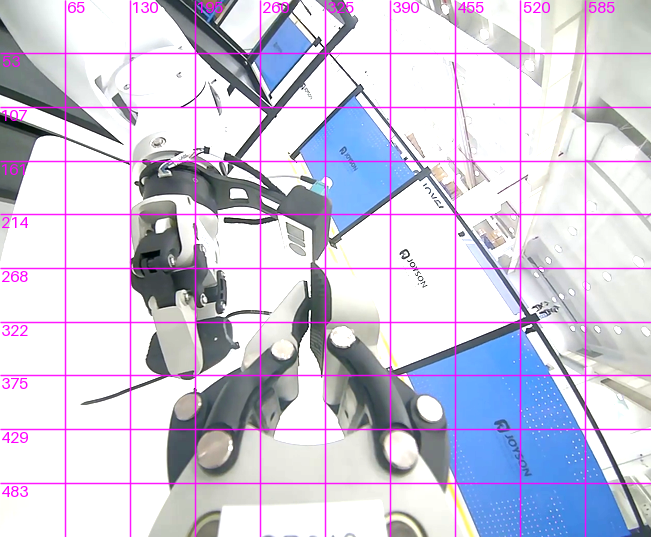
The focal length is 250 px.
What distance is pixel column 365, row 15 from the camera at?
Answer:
2.83 meters.
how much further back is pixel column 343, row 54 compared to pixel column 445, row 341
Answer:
1.56 meters.
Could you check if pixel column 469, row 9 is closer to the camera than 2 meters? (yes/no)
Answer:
No.
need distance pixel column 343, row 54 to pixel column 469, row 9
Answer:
1.53 meters.
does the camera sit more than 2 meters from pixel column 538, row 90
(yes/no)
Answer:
Yes.
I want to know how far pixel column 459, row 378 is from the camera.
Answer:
1.20 meters.
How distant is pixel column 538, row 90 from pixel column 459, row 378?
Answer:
3.10 meters.
